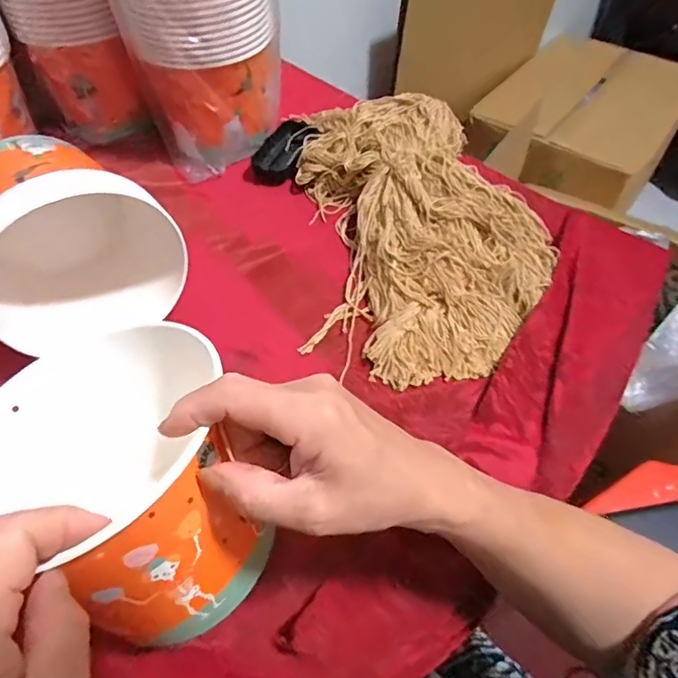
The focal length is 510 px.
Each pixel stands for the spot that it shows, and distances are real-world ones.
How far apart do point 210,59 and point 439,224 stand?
0.31 meters

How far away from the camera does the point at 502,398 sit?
442mm

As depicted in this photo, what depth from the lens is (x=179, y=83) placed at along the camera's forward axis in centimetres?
58.7

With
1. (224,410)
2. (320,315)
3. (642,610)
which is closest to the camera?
(224,410)

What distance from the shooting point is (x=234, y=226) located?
594 mm

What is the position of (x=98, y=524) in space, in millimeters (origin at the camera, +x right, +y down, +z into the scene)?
(-103, 79, 217)

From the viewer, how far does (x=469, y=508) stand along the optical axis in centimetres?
26.9

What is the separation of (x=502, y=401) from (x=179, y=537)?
0.966 ft

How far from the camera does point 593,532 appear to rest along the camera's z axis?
0.31 meters

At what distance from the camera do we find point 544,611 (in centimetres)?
31.6

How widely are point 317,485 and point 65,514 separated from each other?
105 mm

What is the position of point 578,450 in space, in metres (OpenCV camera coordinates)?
(0.199, 0.092, 0.428)

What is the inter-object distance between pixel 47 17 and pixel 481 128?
1139 millimetres

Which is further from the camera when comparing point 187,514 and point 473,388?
point 473,388

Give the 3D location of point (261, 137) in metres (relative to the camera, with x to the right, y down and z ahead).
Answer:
(-0.104, -0.269, 0.669)

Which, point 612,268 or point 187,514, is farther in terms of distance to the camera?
point 612,268

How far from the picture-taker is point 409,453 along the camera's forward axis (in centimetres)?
26.0

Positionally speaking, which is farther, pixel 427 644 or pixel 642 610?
pixel 427 644

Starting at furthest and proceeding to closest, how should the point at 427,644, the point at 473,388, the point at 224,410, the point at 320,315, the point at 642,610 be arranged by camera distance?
the point at 320,315 → the point at 473,388 → the point at 427,644 → the point at 642,610 → the point at 224,410

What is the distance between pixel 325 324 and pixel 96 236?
257 millimetres

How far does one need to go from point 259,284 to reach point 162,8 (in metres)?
0.30

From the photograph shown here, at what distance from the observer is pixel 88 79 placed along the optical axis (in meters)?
0.61

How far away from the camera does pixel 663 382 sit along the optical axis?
0.72 m
